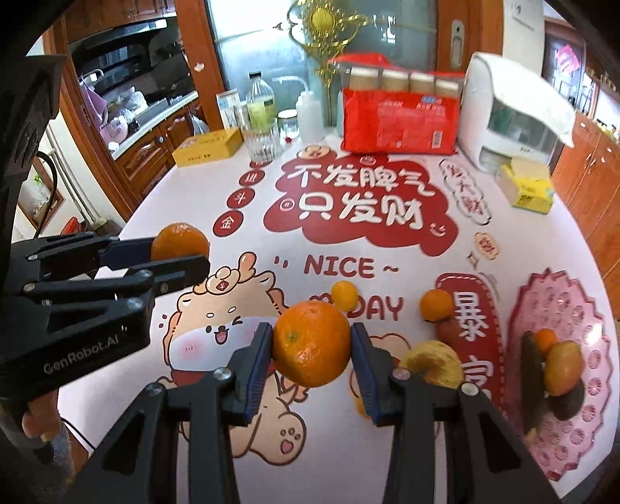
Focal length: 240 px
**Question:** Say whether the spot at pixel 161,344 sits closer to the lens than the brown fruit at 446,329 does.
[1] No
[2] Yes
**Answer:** 1

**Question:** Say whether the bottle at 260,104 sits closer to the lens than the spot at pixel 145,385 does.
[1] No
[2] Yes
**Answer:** 1

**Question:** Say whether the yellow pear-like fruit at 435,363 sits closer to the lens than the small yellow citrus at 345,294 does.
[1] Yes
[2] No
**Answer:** 1

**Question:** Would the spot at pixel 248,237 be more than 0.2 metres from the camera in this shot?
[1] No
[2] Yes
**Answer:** 2

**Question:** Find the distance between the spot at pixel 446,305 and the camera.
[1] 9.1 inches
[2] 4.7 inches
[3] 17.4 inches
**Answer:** 1

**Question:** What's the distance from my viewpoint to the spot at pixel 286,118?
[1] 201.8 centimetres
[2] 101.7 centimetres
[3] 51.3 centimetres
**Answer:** 3

